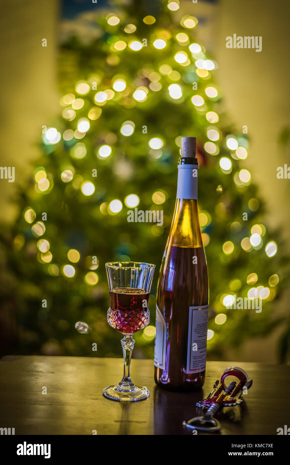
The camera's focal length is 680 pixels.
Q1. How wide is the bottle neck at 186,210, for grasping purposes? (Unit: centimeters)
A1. 3.2 cm

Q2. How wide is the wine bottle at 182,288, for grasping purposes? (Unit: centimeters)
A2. 6.7 cm

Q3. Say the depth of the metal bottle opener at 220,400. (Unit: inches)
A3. 34.0 in

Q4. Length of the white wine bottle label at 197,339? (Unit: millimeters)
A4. 89 mm

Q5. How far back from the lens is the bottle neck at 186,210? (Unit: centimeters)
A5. 93.7 cm

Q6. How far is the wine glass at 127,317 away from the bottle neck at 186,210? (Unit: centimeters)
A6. 16.8 cm

